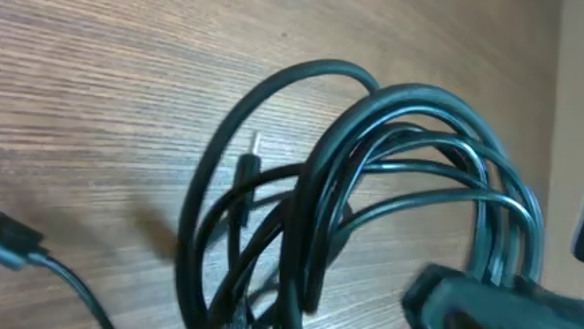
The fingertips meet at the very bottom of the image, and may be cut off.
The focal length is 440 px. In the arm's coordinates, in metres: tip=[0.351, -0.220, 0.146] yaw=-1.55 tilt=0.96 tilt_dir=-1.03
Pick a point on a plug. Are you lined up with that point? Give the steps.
Plug: pixel (6, 243)
Spot straight below the gripper: (74, 233)
Gap right in the picture ~ -0.025 m
Gap up in the picture ~ 0.000 m
Picture right, in the arm's axes = (cos(yaw), sin(yaw)) = (cos(-1.55), sin(-1.55)) = (0.021, -1.000)
Picture up, in the arm's axes = (-sin(yaw), cos(yaw)) = (1.000, 0.021)
Move = gap right * picture right + gap up * picture up = -0.025 * (0.021, -1.000) + 0.000 * (1.000, 0.021) = (-0.001, 0.025) m
Goal = tip + move = (0.351, -0.220) + (-0.001, 0.025) = (0.350, -0.195) m
Length of the move = sqrt((-0.001)**2 + 0.025**2) = 0.025 m
Lined up (within 0.02 m)? 0.025 >= 0.02, so no
